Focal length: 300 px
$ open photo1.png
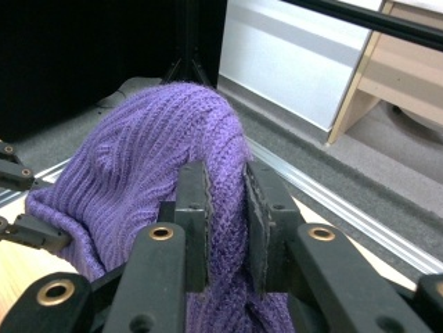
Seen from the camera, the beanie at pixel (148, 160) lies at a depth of 0.139 m.
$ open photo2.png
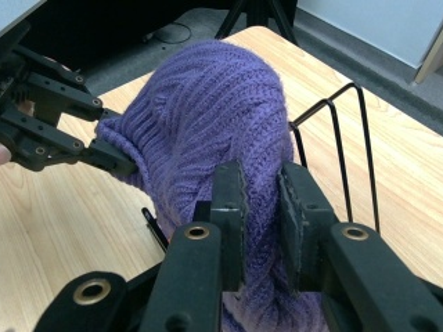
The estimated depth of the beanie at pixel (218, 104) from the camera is 0.121 m.
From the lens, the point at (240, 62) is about 0.123 m away.
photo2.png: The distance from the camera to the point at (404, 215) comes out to 0.324 m.
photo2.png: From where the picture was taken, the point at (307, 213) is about 0.074 m away.
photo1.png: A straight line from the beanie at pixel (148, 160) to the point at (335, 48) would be 1.332 m long.
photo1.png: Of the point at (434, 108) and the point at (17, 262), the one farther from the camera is the point at (434, 108).
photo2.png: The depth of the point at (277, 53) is 0.509 m.
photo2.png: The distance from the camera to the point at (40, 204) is 0.364 m.
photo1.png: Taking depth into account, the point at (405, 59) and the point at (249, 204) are 1.310 m apart.
